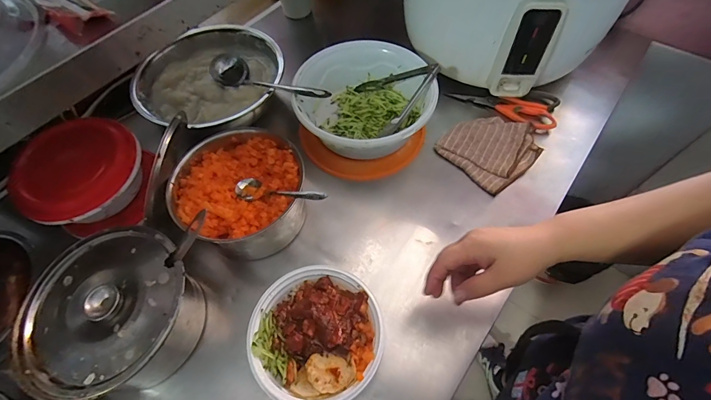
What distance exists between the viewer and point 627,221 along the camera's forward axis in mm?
316

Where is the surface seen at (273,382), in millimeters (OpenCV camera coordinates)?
(-96, 216, 407)

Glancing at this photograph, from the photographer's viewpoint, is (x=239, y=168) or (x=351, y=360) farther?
(x=239, y=168)

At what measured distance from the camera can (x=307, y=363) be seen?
413 mm

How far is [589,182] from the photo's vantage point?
1.11 meters

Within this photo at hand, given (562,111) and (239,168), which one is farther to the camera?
(562,111)

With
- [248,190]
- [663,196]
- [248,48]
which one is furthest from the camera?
[248,48]

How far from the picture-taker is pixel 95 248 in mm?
453

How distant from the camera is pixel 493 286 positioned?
34.6cm

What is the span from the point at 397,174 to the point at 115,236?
43.8 cm

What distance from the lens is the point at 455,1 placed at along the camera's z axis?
0.56 metres

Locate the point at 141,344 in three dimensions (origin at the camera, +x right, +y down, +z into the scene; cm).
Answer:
(-24.0, 16.2, 38.7)

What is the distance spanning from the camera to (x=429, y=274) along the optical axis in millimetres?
366

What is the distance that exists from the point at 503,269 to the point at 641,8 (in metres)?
0.78

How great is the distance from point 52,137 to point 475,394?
1280 millimetres

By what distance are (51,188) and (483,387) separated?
1252 millimetres

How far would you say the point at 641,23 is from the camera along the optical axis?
2.505 feet

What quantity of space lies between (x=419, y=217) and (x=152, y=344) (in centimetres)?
40.6

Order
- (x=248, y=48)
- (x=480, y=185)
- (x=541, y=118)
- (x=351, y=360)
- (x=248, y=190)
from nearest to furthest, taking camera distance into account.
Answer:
(x=351, y=360) → (x=248, y=190) → (x=480, y=185) → (x=541, y=118) → (x=248, y=48)

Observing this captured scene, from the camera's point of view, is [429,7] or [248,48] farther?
[248,48]

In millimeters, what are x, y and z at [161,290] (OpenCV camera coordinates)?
(-232, 108, 414)

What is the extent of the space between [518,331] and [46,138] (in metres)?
1.41

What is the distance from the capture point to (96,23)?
38.7cm
